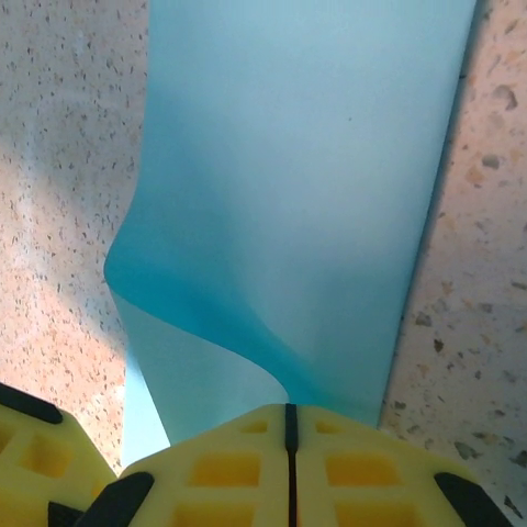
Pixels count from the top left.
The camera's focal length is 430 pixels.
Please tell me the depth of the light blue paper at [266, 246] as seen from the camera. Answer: 10.8cm.
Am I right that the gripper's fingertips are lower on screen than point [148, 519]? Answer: No.
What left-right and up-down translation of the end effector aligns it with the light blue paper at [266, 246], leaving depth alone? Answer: 0.6cm to the left; 2.9cm up.
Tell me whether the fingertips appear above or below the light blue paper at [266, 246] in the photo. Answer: Below.
